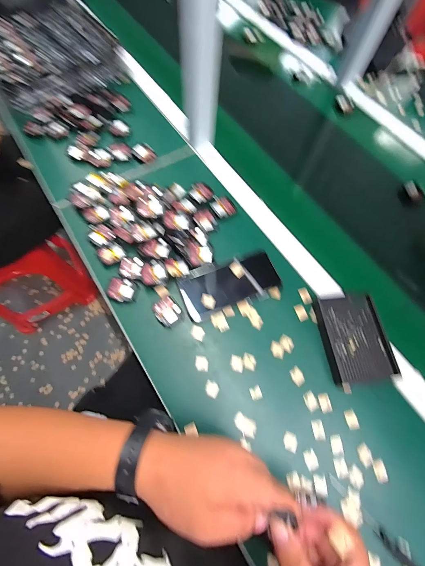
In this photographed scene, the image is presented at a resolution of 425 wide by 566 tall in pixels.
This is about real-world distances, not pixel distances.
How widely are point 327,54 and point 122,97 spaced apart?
0.630 meters

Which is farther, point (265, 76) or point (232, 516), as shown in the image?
point (265, 76)

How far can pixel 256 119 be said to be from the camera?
129.6cm

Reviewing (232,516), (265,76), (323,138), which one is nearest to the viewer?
(232,516)

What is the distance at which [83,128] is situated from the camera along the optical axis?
54.3cm

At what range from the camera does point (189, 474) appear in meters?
0.225

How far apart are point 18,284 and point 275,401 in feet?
4.008

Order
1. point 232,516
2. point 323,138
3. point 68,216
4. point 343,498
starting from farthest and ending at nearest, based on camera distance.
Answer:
point 323,138, point 68,216, point 343,498, point 232,516

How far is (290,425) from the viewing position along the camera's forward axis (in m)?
0.359

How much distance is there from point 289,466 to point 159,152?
599mm

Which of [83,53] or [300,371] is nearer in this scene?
[300,371]

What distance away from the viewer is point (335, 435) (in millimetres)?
356

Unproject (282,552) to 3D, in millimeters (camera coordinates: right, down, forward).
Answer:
(62, 237, 226)

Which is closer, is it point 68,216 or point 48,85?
point 68,216

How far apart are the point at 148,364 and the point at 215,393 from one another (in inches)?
4.20

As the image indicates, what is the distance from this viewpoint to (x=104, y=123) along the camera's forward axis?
552 mm

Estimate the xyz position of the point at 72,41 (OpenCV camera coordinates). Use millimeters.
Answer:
(-325, -559, 595)

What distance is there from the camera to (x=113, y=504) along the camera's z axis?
241 mm

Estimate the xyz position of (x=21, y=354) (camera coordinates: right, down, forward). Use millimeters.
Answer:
(-780, 291, 1050)

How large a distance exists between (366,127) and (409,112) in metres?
0.118

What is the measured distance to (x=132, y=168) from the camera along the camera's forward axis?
1.718ft

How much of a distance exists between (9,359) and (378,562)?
1254mm

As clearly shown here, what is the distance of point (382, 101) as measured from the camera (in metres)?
0.667
